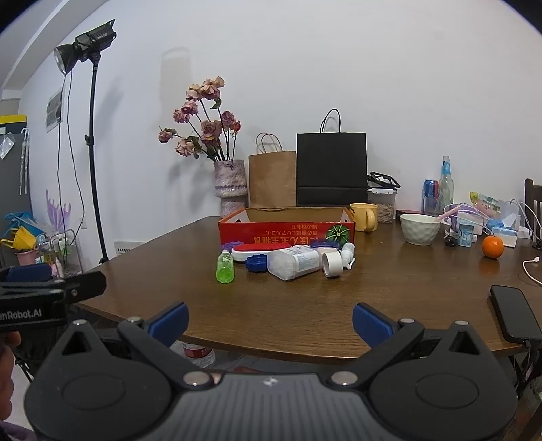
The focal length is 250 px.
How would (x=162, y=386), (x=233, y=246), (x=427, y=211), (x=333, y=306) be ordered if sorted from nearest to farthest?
1. (x=162, y=386)
2. (x=333, y=306)
3. (x=233, y=246)
4. (x=427, y=211)

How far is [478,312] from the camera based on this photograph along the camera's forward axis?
0.912 feet

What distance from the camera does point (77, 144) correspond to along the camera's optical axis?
1.31 meters

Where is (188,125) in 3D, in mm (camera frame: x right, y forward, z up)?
(-399, 1058, 567)

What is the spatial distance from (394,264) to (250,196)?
2.262 ft

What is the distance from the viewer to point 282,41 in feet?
2.73

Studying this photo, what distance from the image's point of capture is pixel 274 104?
0.94m

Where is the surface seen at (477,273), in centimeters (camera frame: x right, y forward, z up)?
(43.1, 39.6, -6.1)

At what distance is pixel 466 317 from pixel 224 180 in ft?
2.97

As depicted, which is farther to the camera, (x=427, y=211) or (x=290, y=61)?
(x=290, y=61)

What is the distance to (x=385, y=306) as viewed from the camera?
0.34 metres

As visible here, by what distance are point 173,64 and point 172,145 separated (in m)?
0.45

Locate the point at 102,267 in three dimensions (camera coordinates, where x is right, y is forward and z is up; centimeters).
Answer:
(-43.6, 54.3, -5.9)

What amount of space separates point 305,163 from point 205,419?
0.91m

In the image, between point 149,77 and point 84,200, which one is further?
point 84,200

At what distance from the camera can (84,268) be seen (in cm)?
162.7

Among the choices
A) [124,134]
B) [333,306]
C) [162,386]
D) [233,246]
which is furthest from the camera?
[124,134]

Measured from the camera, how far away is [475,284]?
0.36 meters

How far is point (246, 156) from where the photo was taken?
3.401 feet

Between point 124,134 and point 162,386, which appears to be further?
point 124,134

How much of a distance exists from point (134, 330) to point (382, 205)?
2.970 ft

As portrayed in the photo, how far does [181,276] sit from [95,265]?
158.4cm

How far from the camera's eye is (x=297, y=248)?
48.4 cm
